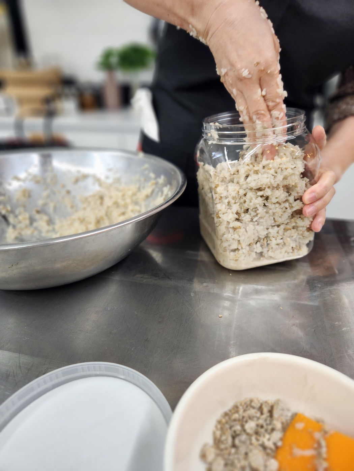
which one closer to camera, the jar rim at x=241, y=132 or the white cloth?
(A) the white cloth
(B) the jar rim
(B) the jar rim
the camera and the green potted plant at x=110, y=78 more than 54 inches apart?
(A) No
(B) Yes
(B) Yes
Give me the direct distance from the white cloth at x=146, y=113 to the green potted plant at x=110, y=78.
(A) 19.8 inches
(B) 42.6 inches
(B) 42.6 inches
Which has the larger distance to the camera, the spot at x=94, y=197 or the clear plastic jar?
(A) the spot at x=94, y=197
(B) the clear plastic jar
(A) the spot at x=94, y=197
